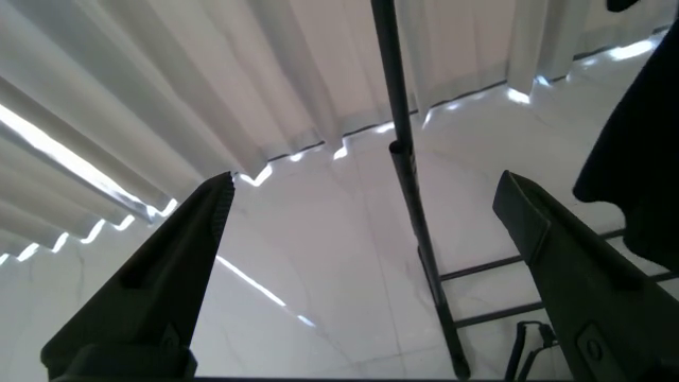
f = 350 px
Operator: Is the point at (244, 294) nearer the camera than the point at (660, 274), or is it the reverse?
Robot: point at (660, 274)
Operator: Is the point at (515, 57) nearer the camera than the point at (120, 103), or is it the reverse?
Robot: point at (120, 103)
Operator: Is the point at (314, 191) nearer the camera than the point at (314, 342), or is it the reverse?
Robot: point at (314, 342)
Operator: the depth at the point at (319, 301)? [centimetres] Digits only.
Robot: 115.7
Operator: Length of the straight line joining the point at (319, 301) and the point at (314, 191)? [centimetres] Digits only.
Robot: 45.1
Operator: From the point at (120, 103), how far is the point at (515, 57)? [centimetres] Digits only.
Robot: 138.0
